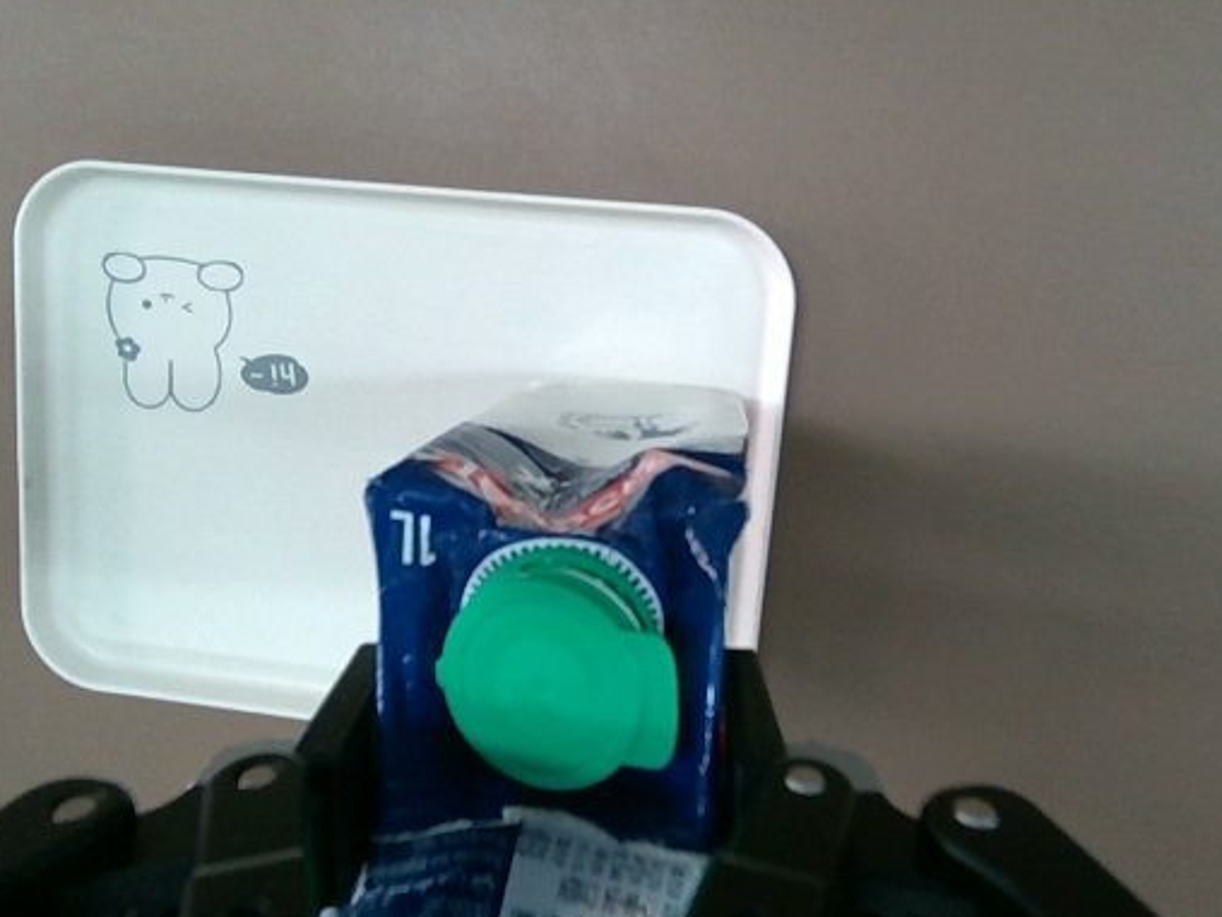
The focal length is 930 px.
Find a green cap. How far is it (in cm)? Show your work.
Position in the image: (556, 670)
Endpoints: (525, 550), (586, 785)
Size in pixels = sqrt((586 - 525)^2 + (785 - 550)^2) = 243 px
True size: about 3.2 cm
Depth = focal length * true size / size in pixels = 930 * 3.2 / 243 = 12.2 cm
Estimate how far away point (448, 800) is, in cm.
13.1
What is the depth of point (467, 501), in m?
0.130
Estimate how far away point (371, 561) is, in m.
0.384
